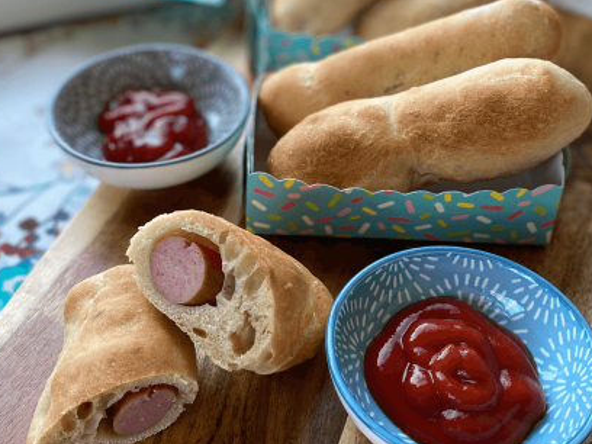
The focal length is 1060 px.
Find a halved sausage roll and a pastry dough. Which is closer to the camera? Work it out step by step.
Halved sausage roll: at (109, 376), depth ~ 35.6 cm
Pastry dough: at (440, 129), depth ~ 41.1 cm
Comparison: 35.6 < 41.1
Closer: halved sausage roll
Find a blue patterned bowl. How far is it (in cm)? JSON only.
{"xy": [502, 306], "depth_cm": 39.1}
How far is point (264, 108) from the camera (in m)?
0.458
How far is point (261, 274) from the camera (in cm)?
36.6
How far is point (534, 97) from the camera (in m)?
0.403
